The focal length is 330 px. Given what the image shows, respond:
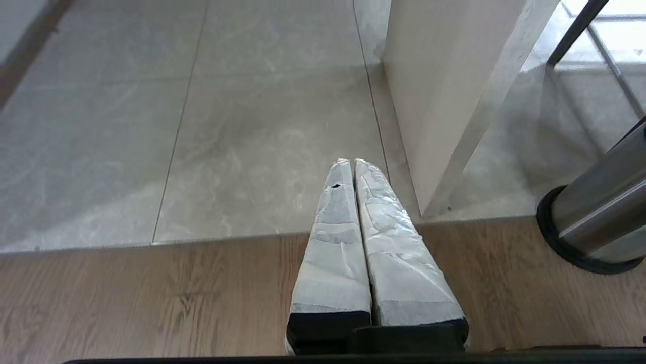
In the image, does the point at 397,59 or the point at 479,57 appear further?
the point at 397,59

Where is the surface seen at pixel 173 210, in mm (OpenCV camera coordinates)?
(-385, 58, 846)

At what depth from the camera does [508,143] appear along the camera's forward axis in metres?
0.943

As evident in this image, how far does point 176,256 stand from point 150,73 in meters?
0.717

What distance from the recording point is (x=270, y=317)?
702 millimetres

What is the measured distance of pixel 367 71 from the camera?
112.2cm

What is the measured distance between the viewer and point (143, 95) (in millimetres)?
1082

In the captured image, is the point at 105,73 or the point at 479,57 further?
the point at 105,73

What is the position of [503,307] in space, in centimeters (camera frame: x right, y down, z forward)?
(39.1, 25.9, 70.7)

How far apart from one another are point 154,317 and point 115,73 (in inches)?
34.99

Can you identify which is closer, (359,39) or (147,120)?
(147,120)

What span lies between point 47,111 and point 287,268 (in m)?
0.957

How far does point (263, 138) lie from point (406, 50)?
0.459 meters

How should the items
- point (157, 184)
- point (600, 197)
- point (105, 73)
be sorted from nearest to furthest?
point (600, 197) → point (157, 184) → point (105, 73)

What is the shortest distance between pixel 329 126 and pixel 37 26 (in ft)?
3.902

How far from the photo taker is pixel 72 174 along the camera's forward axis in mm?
915

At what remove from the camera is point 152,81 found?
3.672ft

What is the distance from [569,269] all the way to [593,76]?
2.408 ft

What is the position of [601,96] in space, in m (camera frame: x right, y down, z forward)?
(0.882, -0.288, 1.033)

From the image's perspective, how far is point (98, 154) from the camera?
0.951 m

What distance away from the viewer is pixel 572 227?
0.719 metres

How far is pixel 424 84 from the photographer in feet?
2.355

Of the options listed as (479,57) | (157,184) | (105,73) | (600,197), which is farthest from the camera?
(105,73)
